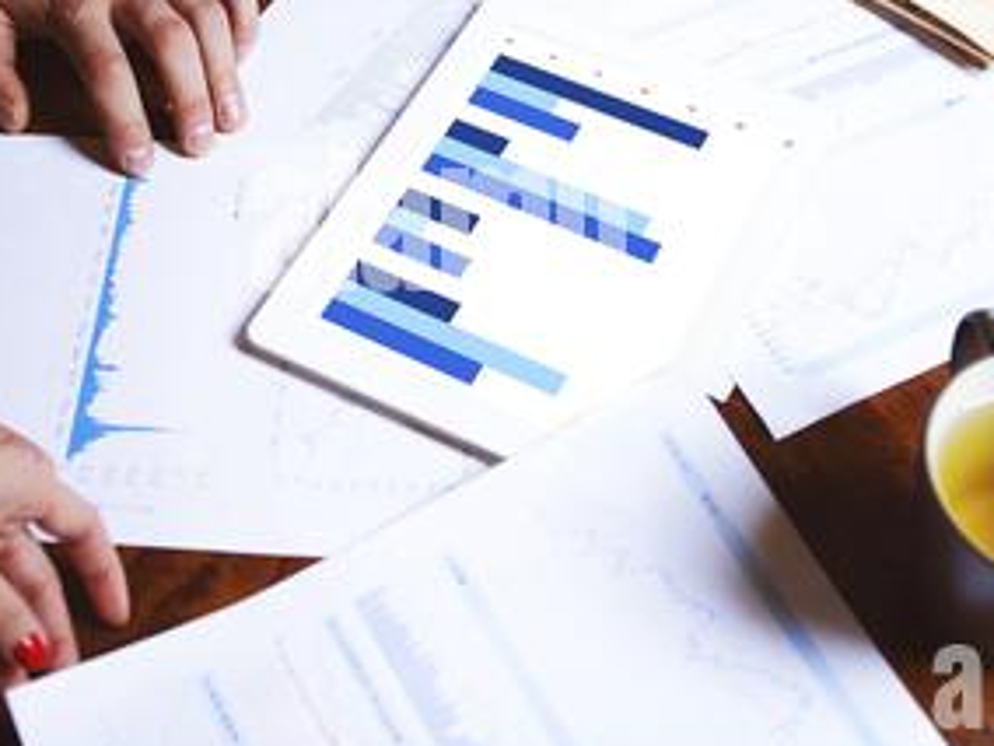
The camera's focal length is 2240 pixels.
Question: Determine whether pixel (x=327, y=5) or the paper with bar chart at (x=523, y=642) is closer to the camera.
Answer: the paper with bar chart at (x=523, y=642)

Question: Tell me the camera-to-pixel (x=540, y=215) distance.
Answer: ~754 mm

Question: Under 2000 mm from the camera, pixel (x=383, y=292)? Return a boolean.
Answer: true

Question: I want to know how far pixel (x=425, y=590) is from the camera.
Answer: ~680 mm

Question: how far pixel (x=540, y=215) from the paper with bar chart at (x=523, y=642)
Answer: ~155 mm

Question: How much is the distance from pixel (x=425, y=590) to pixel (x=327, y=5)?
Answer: ~243 mm

